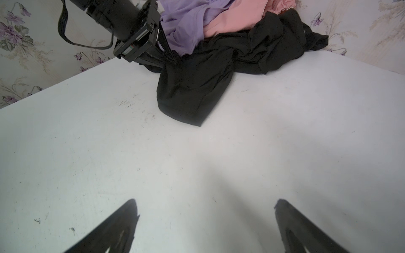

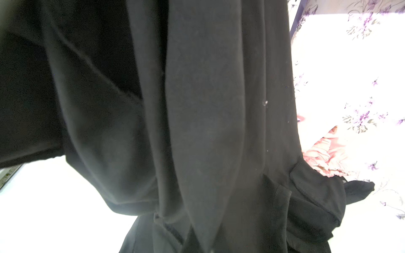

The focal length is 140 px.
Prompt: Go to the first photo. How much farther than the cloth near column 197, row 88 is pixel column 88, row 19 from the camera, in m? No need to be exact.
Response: 0.11 m

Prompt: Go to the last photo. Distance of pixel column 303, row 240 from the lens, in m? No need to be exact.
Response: 0.21 m

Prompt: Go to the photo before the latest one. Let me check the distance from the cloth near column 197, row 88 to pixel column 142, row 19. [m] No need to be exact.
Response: 0.14 m

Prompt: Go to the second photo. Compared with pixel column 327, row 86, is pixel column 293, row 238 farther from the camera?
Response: No

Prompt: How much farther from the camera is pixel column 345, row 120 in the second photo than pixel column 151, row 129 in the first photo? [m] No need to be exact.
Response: 0.13 m

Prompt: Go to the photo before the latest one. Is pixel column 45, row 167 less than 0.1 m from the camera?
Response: No

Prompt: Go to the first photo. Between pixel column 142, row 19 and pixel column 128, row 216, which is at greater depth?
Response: Pixel column 142, row 19

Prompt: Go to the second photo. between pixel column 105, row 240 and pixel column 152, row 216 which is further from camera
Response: Pixel column 105, row 240

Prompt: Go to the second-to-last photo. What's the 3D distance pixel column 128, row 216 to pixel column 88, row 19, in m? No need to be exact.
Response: 0.53 m

